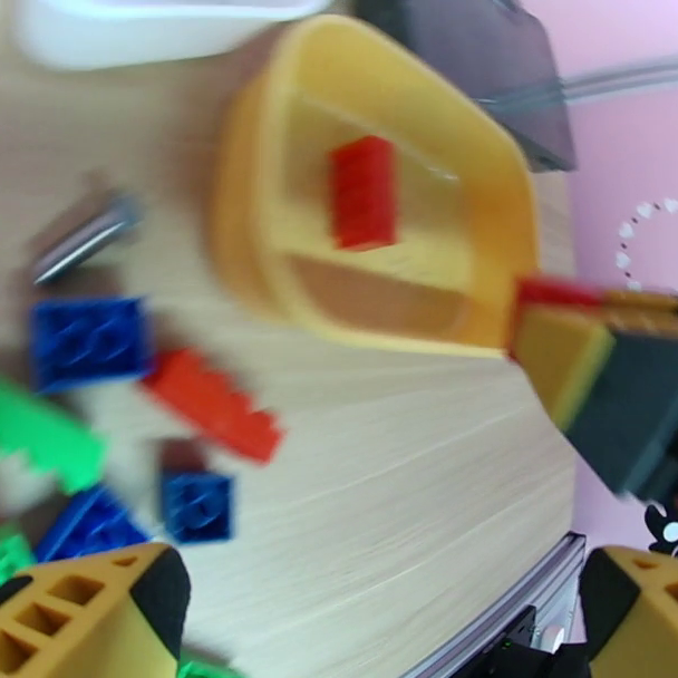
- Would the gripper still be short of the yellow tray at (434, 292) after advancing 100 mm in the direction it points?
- yes
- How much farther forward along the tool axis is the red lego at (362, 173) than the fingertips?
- 21.1 cm
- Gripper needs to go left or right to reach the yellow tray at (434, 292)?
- right
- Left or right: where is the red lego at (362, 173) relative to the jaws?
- left
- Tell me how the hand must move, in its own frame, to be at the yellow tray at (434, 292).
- 3.8 cm right, then 3.6 cm down, then 26.3 cm forward
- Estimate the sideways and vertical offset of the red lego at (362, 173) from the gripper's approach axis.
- 1.1 cm left, then 5.6 cm up
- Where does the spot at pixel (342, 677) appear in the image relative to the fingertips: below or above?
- below
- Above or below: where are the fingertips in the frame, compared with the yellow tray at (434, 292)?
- below
